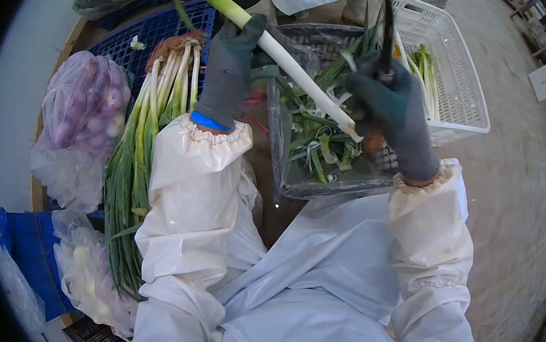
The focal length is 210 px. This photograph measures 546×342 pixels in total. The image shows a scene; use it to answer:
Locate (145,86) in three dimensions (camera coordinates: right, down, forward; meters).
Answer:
(-0.483, -0.302, 0.623)

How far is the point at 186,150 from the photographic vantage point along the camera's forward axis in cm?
20.8

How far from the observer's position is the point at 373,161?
1.904 feet

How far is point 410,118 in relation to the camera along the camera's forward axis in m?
0.17

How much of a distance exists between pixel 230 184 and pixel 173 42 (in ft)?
2.14

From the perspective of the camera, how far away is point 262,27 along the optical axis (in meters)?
0.21

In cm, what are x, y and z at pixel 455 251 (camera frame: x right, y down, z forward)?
(26.3, 12.3, 20.2)

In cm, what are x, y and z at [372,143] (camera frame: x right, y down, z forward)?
(13.3, -3.6, 25.6)

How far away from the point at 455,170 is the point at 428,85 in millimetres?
834

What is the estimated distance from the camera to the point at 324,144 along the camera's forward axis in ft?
2.21

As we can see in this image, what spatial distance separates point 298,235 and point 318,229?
59 millimetres

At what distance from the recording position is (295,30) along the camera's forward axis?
512 millimetres

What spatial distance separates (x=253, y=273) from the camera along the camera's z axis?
37.0 centimetres

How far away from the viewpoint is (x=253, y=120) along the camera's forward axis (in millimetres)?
836

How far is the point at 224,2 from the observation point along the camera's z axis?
0.20 m
